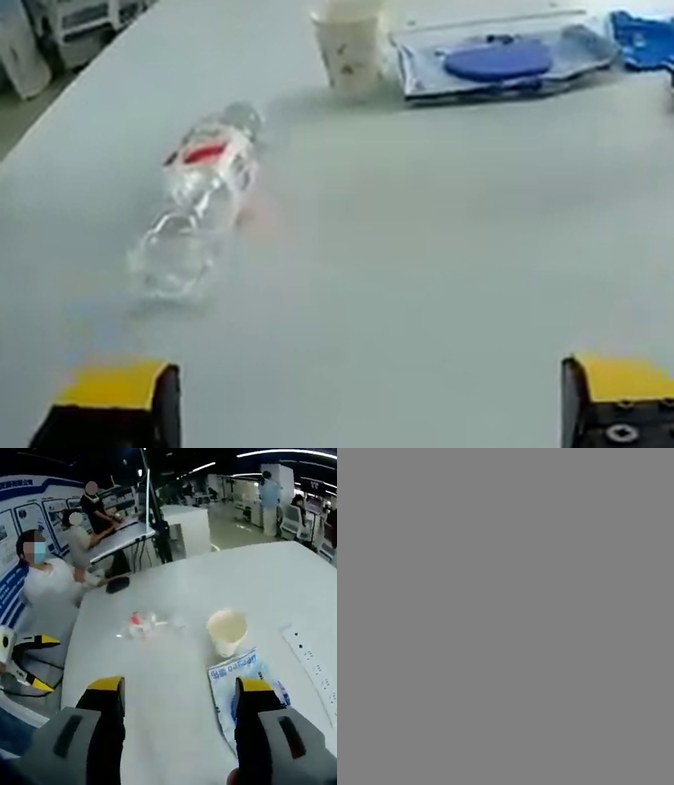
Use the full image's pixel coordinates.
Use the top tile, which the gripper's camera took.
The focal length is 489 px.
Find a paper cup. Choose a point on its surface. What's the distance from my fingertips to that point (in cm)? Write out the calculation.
Where the fingertips would meet: pixel (362, 341), depth: about 12.4 cm
Paper cup: pixel (356, 42), depth: about 40.4 cm
Forward = object depth - fingertip depth = 40.4 - 12.4 = 28.0 cm
Right of the fingertips: about -1.1 cm
Down from the fingertips: about -14.3 cm
Total distance = sqrt(forward^2 + right^2 + down^2) = sqrt(28.0^2 + (-1.1)^2 + (-14.3)^2) = 31.5 cm
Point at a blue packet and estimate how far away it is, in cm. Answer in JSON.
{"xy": [506, 56], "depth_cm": 46.3}
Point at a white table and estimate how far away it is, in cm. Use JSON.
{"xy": [402, 271], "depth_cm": 26.6}
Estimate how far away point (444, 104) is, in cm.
41.9
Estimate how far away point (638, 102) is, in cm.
38.2
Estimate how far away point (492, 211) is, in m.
0.297
